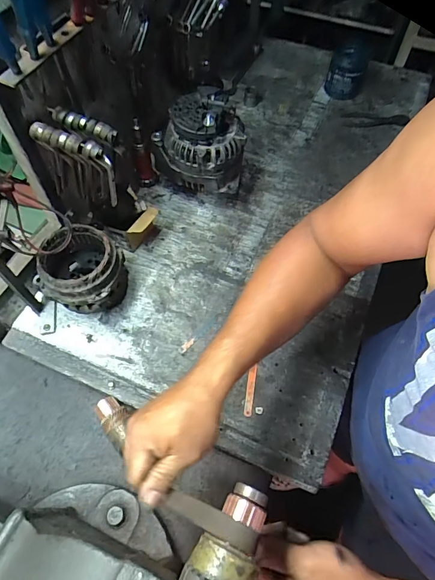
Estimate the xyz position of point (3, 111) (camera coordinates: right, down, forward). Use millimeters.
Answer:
(-279, -233, 486)

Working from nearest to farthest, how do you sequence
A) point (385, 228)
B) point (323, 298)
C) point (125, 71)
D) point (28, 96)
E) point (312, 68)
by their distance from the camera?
point (385, 228) → point (323, 298) → point (28, 96) → point (125, 71) → point (312, 68)

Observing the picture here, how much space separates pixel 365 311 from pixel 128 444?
1.609ft

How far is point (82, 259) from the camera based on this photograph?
686 millimetres

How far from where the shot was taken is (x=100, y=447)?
598 mm

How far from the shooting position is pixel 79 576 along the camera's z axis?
1.017 ft

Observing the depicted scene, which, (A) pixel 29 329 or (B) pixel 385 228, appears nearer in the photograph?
(B) pixel 385 228

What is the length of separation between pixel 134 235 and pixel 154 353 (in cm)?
23.2

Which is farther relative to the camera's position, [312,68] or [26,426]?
[312,68]

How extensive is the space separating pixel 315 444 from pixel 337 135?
2.323 ft

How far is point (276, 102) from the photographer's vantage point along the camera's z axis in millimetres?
971

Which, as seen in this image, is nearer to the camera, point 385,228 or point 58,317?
point 385,228

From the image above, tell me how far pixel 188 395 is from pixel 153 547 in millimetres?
276

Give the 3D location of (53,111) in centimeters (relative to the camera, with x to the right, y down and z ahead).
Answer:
(-23.9, -26.1, 54.4)

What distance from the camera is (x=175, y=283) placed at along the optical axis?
71.2 cm

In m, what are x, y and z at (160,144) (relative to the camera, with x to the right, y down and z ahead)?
(-0.110, -0.279, 0.715)

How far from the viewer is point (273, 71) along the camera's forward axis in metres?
1.034

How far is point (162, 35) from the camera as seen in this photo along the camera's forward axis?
0.675m

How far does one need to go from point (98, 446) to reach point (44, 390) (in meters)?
0.141

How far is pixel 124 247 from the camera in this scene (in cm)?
73.9

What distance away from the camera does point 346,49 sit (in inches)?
37.11

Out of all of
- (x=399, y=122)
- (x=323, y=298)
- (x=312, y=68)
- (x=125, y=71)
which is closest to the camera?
(x=323, y=298)

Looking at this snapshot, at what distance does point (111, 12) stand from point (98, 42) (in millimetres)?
45
